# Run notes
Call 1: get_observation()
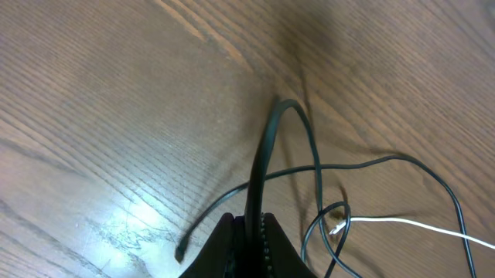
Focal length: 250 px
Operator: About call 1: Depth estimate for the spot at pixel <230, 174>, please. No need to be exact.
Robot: 27 cm
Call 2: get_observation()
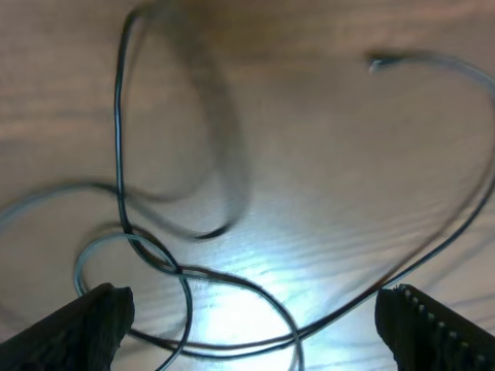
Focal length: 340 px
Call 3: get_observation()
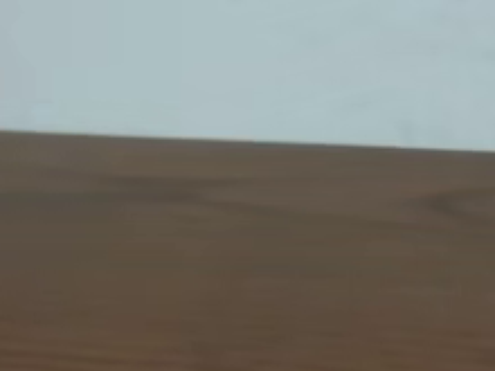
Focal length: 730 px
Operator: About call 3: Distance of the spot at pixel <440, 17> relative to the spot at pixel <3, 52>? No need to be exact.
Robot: 37 cm
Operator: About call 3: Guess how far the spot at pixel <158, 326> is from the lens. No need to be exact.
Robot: 42 cm
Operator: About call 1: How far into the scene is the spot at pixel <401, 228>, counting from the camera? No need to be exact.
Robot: 30 cm
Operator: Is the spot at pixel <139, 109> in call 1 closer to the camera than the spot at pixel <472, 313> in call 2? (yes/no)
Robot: yes
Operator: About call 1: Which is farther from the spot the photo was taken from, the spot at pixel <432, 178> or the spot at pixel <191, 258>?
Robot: the spot at pixel <432, 178>
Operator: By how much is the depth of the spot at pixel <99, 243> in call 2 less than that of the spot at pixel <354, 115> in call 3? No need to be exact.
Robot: 34 cm
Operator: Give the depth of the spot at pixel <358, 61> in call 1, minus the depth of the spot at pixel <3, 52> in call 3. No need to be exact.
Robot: -38 cm
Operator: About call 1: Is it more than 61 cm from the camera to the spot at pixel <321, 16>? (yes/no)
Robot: no
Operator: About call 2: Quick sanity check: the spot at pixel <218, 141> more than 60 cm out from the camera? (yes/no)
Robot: no
